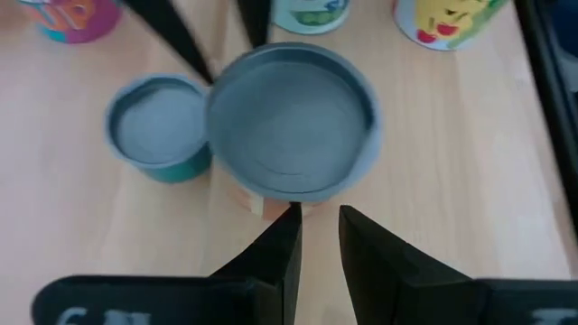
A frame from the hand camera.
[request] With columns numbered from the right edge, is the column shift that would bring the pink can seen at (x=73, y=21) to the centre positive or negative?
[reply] Negative
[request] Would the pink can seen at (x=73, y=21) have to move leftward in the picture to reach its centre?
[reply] No
